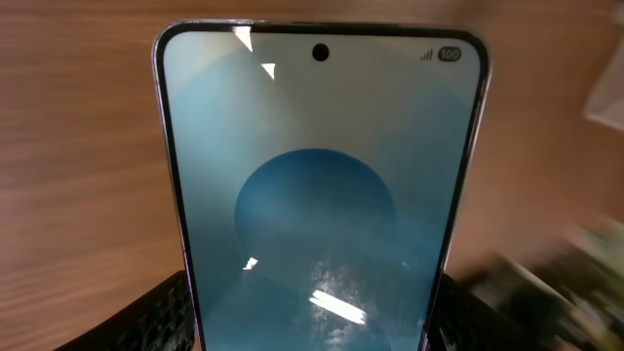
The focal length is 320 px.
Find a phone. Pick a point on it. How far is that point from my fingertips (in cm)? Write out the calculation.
Where the fingertips would meet: pixel (309, 288), depth: about 9.5 cm
Phone: pixel (322, 112), depth: about 7.0 cm
Ahead = object depth - fingertip depth = 7.0 - 9.5 = -2.5 cm
Right of the fingertips: about 0.3 cm
Down from the fingertips: about -4.8 cm
Total distance = sqrt(ahead^2 + right^2 + down^2) = sqrt((-2.5)^2 + 0.3^2 + (-4.8)^2) = 5.4 cm
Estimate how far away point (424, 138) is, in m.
0.07
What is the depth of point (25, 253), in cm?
14.6
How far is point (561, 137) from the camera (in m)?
0.35
